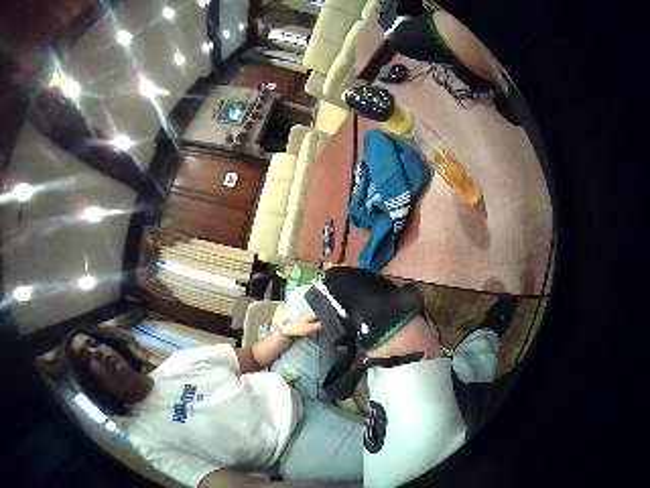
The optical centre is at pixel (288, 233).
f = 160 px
**Question:** Depth estimate for the spot at pixel (x=273, y=133), please. In m, please. Leave out the unit.
**Answer:** 3.47

**Question:** Depth estimate for the spot at pixel (x=275, y=179), please. In m, please. Leave out the unit.
**Answer:** 2.16

**Question:** Depth estimate for the spot at pixel (x=248, y=175), please. In m, please. Leave out the unit.
**Answer:** 3.60

**Question:** Depth estimate for the spot at pixel (x=210, y=306), please. In m, please. Leave out the unit.
**Answer:** 3.26

**Question:** Depth estimate for the spot at pixel (x=189, y=330), please. In m, please. Leave out the unit.
**Answer:** 3.01

**Question:** Depth estimate for the spot at pixel (x=224, y=303), please. In m, please. Leave out the unit.
**Answer:** 3.33

**Question:** dist the spot at pixel (x=210, y=306) to the spot at pixel (x=248, y=175)? In m, please. Leave out the unit.
**Answer:** 3.26

